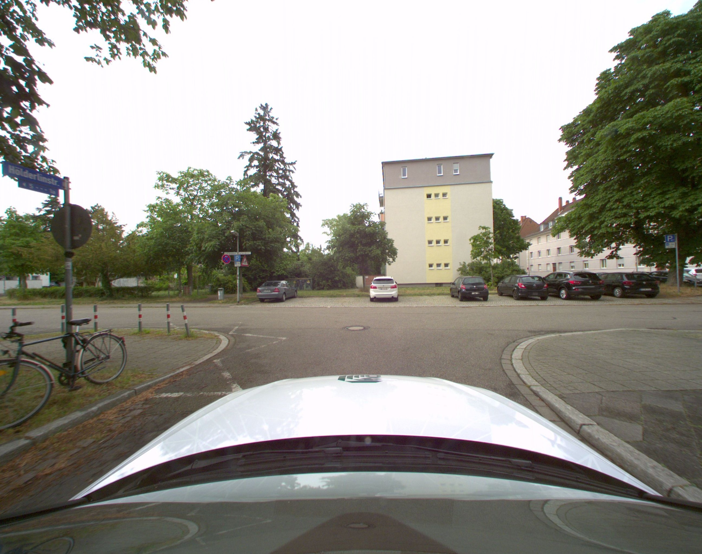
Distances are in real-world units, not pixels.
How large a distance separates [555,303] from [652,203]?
8248 mm

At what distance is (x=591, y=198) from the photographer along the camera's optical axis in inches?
758

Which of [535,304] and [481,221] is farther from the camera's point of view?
[481,221]

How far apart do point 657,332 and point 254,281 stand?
29.9 metres

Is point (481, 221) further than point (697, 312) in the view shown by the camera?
Yes

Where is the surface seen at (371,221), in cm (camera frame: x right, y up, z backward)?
(133, 453, -2244)

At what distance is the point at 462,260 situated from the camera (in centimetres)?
3069

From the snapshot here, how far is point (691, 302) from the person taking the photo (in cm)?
1222

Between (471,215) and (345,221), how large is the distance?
665 inches

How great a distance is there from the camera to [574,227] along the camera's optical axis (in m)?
19.6

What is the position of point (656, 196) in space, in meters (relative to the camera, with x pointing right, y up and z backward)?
(16.57, 4.33, -14.50)

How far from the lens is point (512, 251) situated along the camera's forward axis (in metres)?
34.1

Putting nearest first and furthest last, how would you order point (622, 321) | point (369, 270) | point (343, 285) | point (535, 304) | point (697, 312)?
point (622, 321)
point (697, 312)
point (535, 304)
point (343, 285)
point (369, 270)

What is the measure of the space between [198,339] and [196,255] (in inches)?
564

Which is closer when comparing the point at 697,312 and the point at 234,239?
the point at 697,312

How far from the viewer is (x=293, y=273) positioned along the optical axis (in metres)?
32.7

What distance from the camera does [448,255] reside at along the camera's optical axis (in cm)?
3092

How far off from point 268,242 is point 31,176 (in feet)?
51.4

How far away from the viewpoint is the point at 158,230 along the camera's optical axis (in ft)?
58.9

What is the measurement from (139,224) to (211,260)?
1223 centimetres

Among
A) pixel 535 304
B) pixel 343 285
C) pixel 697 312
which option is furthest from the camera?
pixel 343 285

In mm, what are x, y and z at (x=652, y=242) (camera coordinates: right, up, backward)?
(19511, 2131, -17263)

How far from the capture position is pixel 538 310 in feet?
33.4
